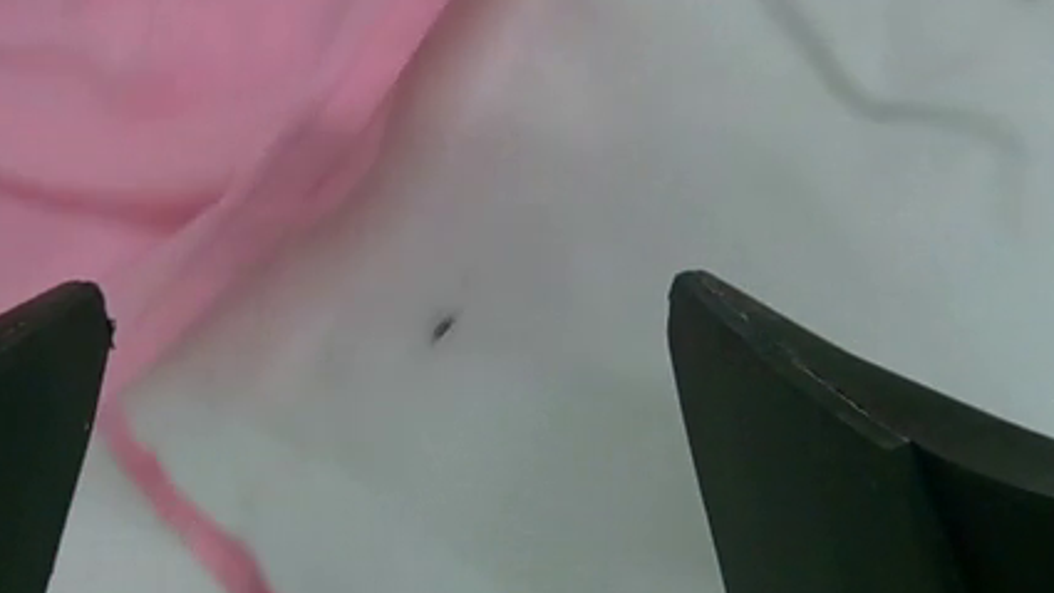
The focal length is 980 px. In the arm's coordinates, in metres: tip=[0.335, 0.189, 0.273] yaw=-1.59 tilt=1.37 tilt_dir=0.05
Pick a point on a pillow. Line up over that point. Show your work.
Pillow: at (713, 189)
Where the gripper would land: (631, 519)
Offset right in the image ≈ 0.046 m
Offset up in the image ≈ 0.118 m
Image right, in the arm's axes = (cos(yaw), sin(yaw)) = (cos(-1.59), sin(-1.59)) = (-0.019, -1.000)
Image up, in the arm's axes = (-sin(yaw), cos(yaw)) = (1.000, -0.019)
Move = offset right × image right + offset up × image up = 0.046 × (-0.019, -1.000) + 0.118 × (1.000, -0.019) = (0.117, -0.048) m
Goal = tip + move = (0.335, 0.189) + (0.117, -0.048) = (0.452, 0.141) m
Length of the move = √(0.117² + (-0.048)²) = 0.126 m
Already lined up (within 0.02 m)? 0.126 ≥ 0.02, so no
